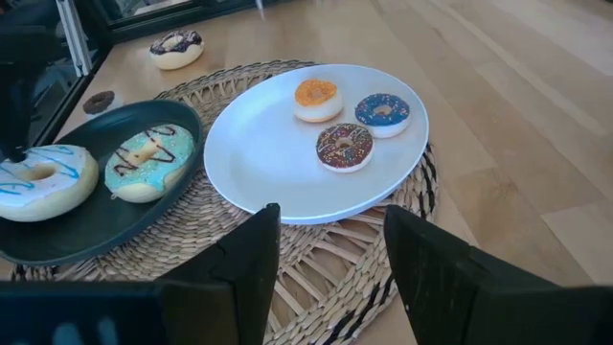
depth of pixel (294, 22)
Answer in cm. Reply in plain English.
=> The scene depth at pixel (294, 22) is 50.6 cm.
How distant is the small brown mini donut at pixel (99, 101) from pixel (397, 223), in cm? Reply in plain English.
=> The distance of pixel (397, 223) from the small brown mini donut at pixel (99, 101) is about 44.8 cm.
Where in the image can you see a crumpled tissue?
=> I can't spot any crumpled tissue.
